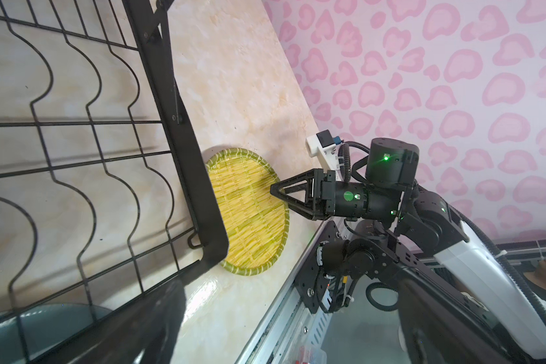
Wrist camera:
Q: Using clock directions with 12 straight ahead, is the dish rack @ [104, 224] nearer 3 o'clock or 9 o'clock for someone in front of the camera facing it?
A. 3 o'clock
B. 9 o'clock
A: A
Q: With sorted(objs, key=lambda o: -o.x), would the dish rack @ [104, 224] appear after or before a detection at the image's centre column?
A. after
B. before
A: A
